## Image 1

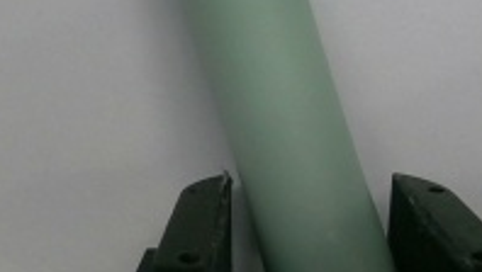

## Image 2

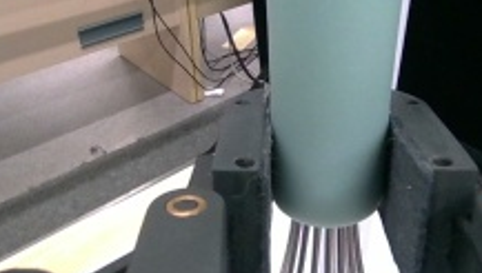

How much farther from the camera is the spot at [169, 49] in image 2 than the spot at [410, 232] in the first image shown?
1728 mm.
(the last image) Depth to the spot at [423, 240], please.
80 mm.
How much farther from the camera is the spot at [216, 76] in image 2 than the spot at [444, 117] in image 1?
1933 mm.
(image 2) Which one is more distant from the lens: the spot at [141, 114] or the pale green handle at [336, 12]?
The spot at [141, 114].
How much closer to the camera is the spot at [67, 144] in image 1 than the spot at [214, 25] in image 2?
2118 mm.
